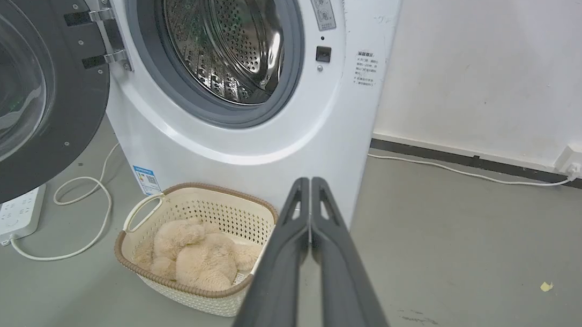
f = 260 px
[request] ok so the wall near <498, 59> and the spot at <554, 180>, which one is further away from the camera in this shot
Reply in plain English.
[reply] The spot at <554, 180> is further away.
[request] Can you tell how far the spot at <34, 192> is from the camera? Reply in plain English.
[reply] The spot at <34, 192> sits about 82.1 cm away.
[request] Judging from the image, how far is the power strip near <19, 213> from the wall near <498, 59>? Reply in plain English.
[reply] They're about 147.2 cm apart.
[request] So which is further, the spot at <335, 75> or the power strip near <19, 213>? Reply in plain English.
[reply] The power strip near <19, 213>.
